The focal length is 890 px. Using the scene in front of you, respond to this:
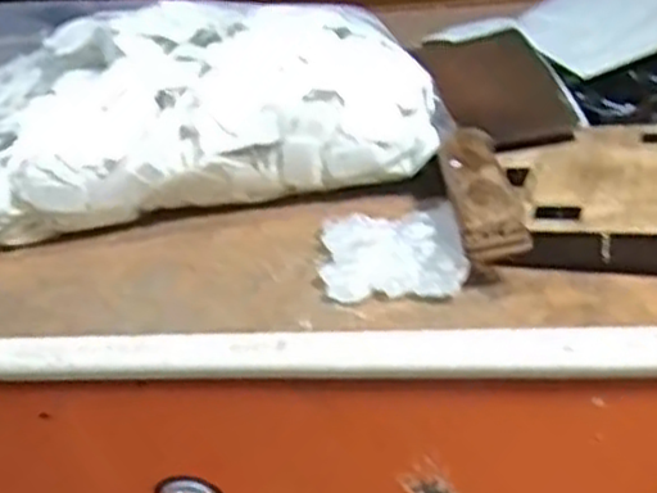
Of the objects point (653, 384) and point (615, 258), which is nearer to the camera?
point (653, 384)

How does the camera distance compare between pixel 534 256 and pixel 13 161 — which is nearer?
pixel 534 256

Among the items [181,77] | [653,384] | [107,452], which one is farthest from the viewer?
[181,77]

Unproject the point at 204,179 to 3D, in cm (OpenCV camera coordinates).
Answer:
(-7.4, -4.0, 53.4)

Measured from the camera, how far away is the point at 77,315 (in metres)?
0.486

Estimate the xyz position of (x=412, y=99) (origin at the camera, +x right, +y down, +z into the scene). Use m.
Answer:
(0.050, -0.087, 0.525)

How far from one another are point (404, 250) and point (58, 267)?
212 millimetres

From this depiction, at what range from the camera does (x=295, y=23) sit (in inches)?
21.23

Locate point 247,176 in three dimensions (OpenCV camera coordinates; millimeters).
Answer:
(-49, -42, 536)

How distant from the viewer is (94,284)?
512 mm

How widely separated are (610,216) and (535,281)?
5.0cm

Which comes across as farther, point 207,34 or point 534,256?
point 207,34

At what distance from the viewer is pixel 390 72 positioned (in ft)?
1.740

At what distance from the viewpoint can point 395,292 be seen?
0.455 m

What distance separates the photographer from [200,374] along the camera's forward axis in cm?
43.9

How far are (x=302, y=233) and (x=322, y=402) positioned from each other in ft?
0.409

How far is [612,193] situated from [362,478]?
0.200m

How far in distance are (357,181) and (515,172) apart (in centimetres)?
9.6

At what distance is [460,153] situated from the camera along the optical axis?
494 mm

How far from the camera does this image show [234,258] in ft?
1.714

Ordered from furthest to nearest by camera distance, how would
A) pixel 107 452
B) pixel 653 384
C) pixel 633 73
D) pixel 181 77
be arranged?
pixel 633 73
pixel 181 77
pixel 107 452
pixel 653 384

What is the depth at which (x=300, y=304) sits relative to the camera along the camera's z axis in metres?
0.465

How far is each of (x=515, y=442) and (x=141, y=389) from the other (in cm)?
18.8
